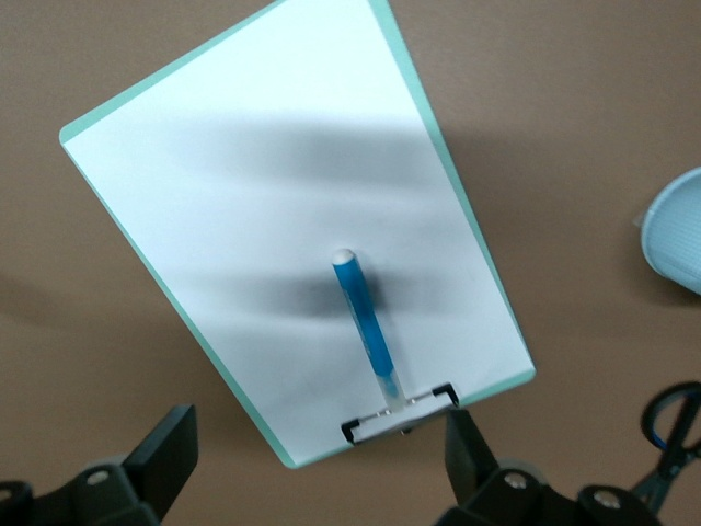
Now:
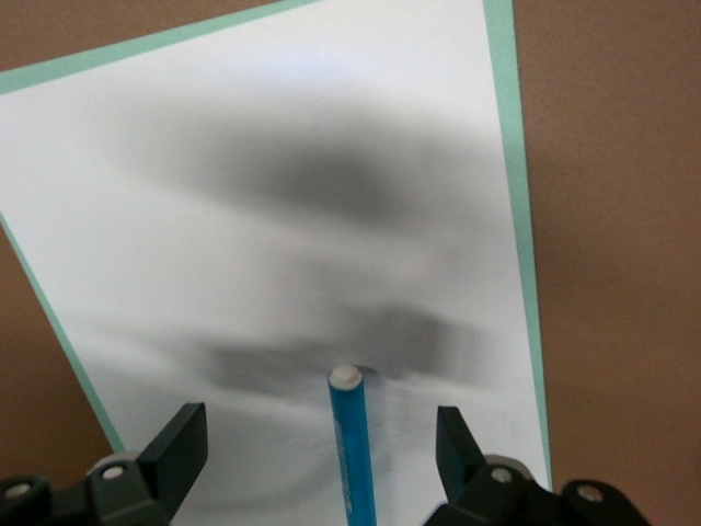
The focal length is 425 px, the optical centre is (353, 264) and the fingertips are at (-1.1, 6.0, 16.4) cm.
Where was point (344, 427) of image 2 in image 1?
[349, 291]
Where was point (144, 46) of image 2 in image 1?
[160, 76]
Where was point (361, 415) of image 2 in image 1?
[359, 279]
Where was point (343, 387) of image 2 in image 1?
[341, 262]
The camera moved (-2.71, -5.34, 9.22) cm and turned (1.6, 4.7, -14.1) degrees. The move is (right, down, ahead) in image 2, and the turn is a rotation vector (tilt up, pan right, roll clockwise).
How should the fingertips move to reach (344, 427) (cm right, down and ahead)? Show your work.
Match in image 1: (349, 291)
Lens distortion: small
With the camera's turn undone = (349, 291) rotated by (-1.6, -4.7, 14.1) degrees = (306, 297)
Disparity in y = 297 − 427 = -130 px
Pixels from centre = 297 − 264 = 33 px
Depth = (focal length × move down − pixels from centre × move ahead) / disparity = (425 × (-5.34) − 33 × 9.22) / (-130) = (-2269.5 − 304.26) / (-130) = -2573.76 / (-130) = 19.8 cm
Right of the camera = (x − centre x) × depth / focal length = (344 − 353) × 19.8 / 425 = -0.4 cm
Down from the camera = (y − centre y) × depth / focal length = (427 − 264) × 19.8 / 425 = 7.6 cm
Offset = (right, down, depth) − fingertips = (-0.4, 7.6, 19.8) − (-1.1, 6.0, 16.4) = (0.7, 1.6, 3.4) cm
Between the fingers? no
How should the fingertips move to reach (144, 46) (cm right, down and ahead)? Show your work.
Match in image 1: (160, 76)
Lens distortion: small, but the point shifts too little to triangulate reliably
Estimated depth ≈ 16.1 cm
Right of the camera ≈ -8.0 cm
Down from the camera ≈ -8.4 cm
Offset = (right, down, depth) − fingertips = (-8.0, -8.4, 16.1) − (-1.1, 6.0, 16.4) = (-6.9, -14.4, -0.3) cm
Between the fingers? no
